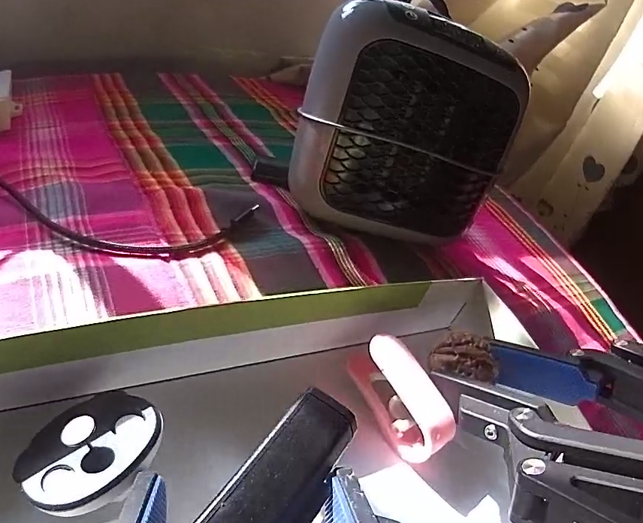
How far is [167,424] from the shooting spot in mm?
140

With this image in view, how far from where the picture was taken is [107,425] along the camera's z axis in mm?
112

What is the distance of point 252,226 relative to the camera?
9.57 inches

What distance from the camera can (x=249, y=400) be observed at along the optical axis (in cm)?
15.9

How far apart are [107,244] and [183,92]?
240mm

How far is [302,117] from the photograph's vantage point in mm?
238

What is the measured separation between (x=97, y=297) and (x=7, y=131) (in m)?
0.19

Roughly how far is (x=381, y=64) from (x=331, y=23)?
33 mm

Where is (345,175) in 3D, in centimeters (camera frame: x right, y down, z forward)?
(1.3, -4.6, 24.3)

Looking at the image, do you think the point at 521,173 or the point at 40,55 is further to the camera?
the point at 521,173

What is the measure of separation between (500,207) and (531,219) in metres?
0.04

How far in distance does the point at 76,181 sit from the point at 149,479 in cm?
19.3

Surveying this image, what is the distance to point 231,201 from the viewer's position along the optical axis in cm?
25.5

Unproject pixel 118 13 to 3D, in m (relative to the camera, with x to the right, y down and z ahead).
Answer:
(-0.190, -0.268, 0.398)

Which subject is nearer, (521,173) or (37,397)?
(37,397)

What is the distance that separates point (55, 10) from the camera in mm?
358

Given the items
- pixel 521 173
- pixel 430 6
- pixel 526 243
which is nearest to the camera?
pixel 430 6

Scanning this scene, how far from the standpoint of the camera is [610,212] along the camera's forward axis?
0.87m

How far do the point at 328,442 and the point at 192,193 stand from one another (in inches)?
6.93

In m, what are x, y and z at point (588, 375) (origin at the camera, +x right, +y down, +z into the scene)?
(0.108, 0.038, 0.158)

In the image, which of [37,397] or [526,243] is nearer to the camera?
[37,397]

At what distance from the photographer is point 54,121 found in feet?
0.94

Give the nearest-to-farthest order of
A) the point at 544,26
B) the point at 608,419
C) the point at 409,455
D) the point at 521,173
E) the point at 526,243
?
1. the point at 409,455
2. the point at 608,419
3. the point at 526,243
4. the point at 544,26
5. the point at 521,173
